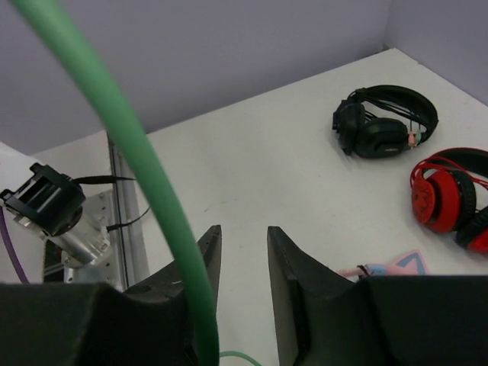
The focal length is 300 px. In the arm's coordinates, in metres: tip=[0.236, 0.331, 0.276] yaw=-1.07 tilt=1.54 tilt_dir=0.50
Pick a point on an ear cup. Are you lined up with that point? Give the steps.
Ear cup: at (465, 183)
Spot straight below the gripper: (277, 353)
Offset right in the picture ≈ 0.260 m
Offset up in the picture ≈ 0.168 m
Picture right, in the arm's axes = (cos(yaw), sin(yaw)) = (cos(-1.07), sin(-1.07)) = (0.480, -0.877)
Picture up, in the arm's axes = (-sin(yaw), cos(yaw)) = (0.877, 0.480)
Move = offset right × picture right + offset up × picture up = 0.260 × (0.480, -0.877) + 0.168 × (0.877, 0.480) = (0.272, -0.147) m
Target = tip + move = (0.236, 0.331) + (0.272, -0.147) = (0.508, 0.184) m
Distance to move = √(0.272² + (-0.147)²) = 0.309 m
Lined up (within 0.02 m)? 0.309 ≥ 0.02, so no
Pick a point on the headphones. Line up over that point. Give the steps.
Headphones: at (368, 135)
Spot straight below the gripper: (277, 353)
Offset right in the picture ≈ 0.177 m
Offset up in the picture ≈ 0.300 m
Picture right, in the arm's axes = (cos(yaw), sin(yaw)) = (cos(-1.07), sin(-1.07)) = (0.480, -0.877)
Picture up, in the arm's axes = (-sin(yaw), cos(yaw)) = (0.877, 0.480)
Move = offset right × picture right + offset up × picture up = 0.177 × (0.480, -0.877) + 0.300 × (0.877, 0.480) = (0.348, -0.011) m
Target = tip + move = (0.236, 0.331) + (0.348, -0.011) = (0.584, 0.320) m
Distance to move = √(0.348² + (-0.011)²) = 0.348 m
Lined up already (within 0.02 m)? 0.348 ≥ 0.02, so no
